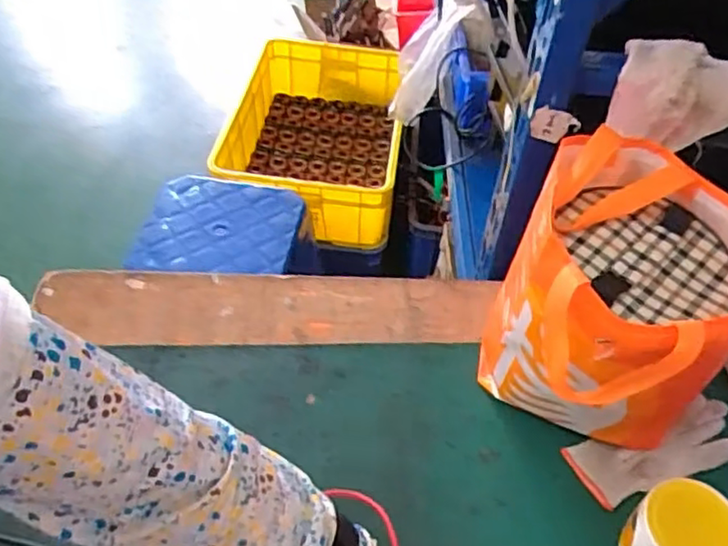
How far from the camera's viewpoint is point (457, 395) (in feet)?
2.367

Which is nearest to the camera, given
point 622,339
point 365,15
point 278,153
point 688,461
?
point 622,339

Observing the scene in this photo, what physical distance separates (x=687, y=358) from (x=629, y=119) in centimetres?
30.0

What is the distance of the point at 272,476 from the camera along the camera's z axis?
41.6cm

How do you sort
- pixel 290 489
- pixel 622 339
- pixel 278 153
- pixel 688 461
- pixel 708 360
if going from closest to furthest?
pixel 290 489 < pixel 622 339 < pixel 708 360 < pixel 688 461 < pixel 278 153

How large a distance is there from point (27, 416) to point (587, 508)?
1.744ft

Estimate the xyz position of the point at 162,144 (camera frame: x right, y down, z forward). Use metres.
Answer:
(-0.653, -0.418, 2.146)

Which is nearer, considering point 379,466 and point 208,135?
point 379,466

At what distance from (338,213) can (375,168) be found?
274mm

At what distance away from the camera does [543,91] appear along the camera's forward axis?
2.213ft

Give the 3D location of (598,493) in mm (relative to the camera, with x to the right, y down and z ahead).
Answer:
(235, 221, 636)

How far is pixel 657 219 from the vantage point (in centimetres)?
60.9

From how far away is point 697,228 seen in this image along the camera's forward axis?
0.604 metres

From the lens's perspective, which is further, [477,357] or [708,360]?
[477,357]

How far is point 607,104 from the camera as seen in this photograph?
680 mm

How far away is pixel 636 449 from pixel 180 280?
558mm

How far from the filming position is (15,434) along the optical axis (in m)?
0.294

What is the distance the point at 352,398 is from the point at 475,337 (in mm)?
166

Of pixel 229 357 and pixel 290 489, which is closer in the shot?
pixel 290 489

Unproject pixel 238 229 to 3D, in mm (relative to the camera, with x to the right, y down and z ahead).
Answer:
(-234, -81, 1228)

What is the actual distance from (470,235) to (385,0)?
1.170 meters

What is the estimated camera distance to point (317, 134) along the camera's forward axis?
5.869ft

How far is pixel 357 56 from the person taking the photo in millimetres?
1768
